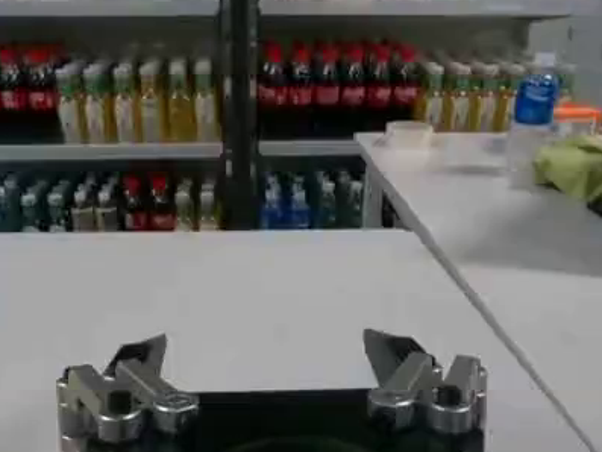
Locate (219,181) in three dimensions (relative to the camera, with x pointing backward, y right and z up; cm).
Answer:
(-152.2, -25.3, 13.5)

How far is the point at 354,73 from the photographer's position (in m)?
1.376

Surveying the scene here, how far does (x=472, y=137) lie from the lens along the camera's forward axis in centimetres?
122.3

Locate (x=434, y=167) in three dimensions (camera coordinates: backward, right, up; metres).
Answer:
(-0.986, 0.250, 0.110)

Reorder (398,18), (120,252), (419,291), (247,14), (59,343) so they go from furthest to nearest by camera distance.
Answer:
(398,18)
(247,14)
(120,252)
(419,291)
(59,343)

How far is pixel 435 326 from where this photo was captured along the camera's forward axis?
475 millimetres

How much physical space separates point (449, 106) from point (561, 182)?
25.02 inches

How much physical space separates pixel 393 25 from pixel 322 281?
1296 mm

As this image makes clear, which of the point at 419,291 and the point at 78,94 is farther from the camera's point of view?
the point at 78,94

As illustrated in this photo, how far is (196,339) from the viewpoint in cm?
43.4

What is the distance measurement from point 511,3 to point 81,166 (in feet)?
4.298

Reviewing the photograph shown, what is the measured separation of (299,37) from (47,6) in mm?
713

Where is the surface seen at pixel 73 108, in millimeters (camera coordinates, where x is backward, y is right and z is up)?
(-1294, -607, 312)

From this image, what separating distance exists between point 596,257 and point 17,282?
26.28 inches

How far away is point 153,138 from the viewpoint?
1347 mm

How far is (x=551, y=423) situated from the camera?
1.201ft

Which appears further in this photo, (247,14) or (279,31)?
(279,31)

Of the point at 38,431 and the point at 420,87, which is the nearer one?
the point at 38,431

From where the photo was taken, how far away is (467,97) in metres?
1.427

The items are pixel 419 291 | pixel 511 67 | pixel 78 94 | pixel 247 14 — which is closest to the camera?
pixel 419 291

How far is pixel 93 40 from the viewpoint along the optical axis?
4.992 feet

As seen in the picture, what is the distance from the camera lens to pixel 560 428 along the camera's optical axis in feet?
1.187

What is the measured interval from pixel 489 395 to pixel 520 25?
1.628m
